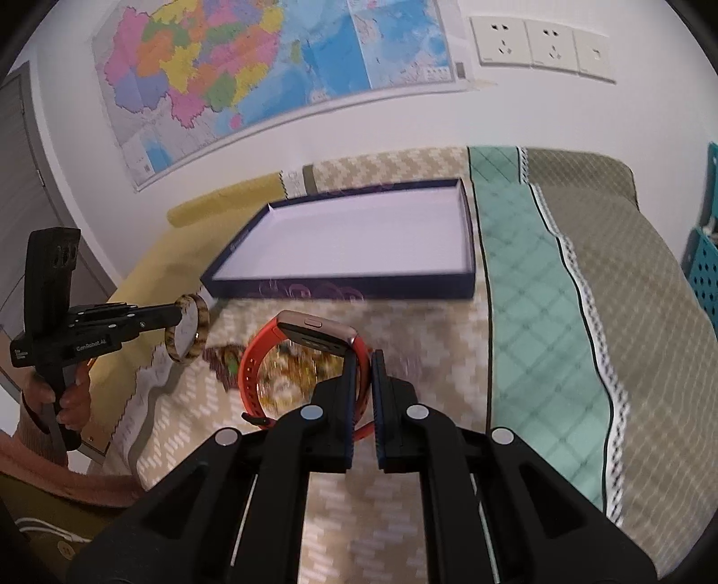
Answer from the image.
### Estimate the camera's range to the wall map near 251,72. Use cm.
36.0 cm

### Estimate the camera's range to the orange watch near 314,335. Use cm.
12.3 cm

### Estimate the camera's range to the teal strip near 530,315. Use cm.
18.7 cm

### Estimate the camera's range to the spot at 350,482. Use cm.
13.5 cm

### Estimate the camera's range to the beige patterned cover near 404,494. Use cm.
12.2 cm

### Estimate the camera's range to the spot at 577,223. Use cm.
24.3 cm

